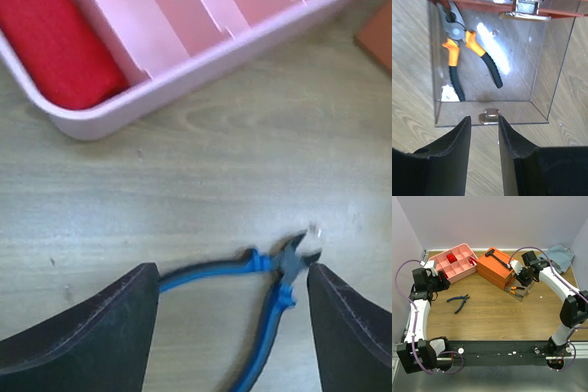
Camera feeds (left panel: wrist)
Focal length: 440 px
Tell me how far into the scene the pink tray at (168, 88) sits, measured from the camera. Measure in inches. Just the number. 11.3
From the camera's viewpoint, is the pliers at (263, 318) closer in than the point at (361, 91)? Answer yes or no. Yes.
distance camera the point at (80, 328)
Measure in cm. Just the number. 9.1
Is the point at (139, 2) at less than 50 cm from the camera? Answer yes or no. Yes.
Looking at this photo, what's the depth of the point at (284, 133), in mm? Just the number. 360
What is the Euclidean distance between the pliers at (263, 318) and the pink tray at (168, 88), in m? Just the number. 0.179
